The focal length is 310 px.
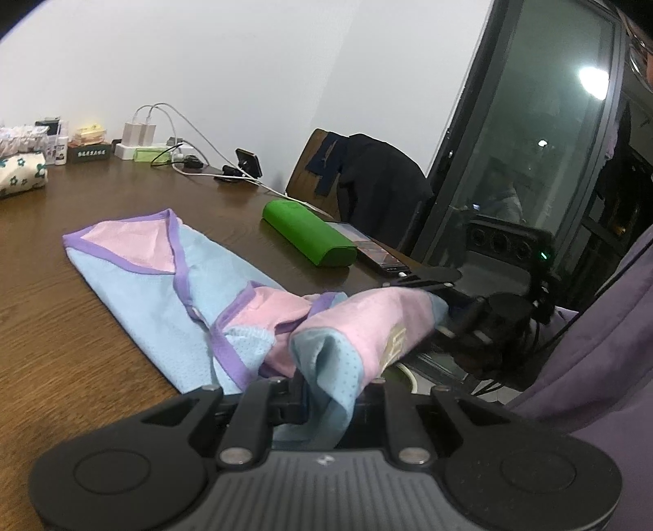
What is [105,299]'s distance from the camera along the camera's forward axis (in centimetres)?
18.3

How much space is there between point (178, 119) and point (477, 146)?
1.160 meters

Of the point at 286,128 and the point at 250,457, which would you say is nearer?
the point at 250,457

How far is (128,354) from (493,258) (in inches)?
12.43

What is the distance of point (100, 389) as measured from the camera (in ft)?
0.427

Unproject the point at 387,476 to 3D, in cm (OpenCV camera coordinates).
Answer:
(1.2, 3.5, 5.0)

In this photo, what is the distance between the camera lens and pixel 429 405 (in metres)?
0.089

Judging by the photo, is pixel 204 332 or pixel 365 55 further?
pixel 365 55

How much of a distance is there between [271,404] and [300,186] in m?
1.029

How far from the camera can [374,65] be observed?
1.052 metres

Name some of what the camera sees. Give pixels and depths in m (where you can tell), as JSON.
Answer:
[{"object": "phone", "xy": [376, 249], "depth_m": 0.479}, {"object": "dark jacket", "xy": [367, 180], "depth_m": 0.867}, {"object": "brown wooden table", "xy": [61, 347]}, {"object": "green case", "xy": [310, 237], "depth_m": 0.383}, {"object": "purple sleeve", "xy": [592, 347]}]

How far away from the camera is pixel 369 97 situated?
1120 millimetres

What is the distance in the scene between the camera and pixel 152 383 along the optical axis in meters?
0.152

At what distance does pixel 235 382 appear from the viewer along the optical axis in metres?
0.167

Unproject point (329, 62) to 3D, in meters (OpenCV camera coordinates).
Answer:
(0.011, -1.052, 1.076)

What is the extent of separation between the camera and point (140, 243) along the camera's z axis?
25.9cm

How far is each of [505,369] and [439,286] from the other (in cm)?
13.3

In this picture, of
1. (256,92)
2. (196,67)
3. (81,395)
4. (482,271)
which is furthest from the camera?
(256,92)
